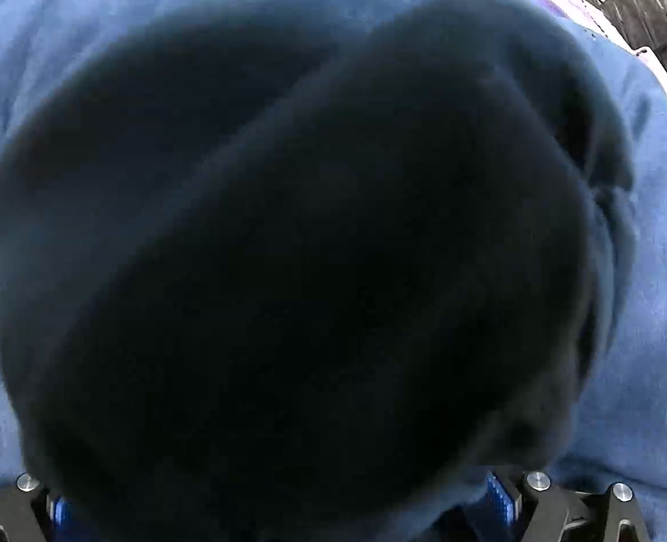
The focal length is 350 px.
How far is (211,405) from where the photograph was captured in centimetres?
7.1

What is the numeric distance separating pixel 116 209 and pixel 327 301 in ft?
0.18

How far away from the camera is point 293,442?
73 mm

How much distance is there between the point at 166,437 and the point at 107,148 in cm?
7.5

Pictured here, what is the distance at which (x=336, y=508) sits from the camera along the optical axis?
7.3 centimetres

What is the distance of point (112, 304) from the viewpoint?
0.224ft

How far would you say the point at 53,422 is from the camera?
61mm

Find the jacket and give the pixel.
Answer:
(295, 289)

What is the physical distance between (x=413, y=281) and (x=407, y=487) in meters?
0.05

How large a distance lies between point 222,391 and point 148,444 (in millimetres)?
23

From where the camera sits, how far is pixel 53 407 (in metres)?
0.06

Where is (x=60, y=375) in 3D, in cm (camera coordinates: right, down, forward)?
(-6.5, 2.4, 6.4)

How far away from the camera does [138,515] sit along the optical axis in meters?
0.06

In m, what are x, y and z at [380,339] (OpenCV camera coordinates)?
(0.010, 0.015, 0.077)

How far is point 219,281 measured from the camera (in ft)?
0.24
